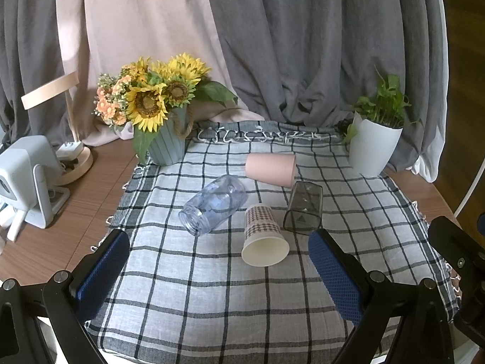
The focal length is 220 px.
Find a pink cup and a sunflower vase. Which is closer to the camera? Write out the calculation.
Pink cup: pixel (271, 169), depth ~ 45.3 cm
Sunflower vase: pixel (166, 141), depth ~ 51.0 cm
Comparison: 45.3 < 51.0
Closer: pink cup
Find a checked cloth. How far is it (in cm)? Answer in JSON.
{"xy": [207, 290], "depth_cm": 29.0}
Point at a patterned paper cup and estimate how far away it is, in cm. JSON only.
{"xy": [262, 235], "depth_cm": 29.3}
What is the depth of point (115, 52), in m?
0.503
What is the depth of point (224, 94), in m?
0.536
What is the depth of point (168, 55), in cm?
54.3
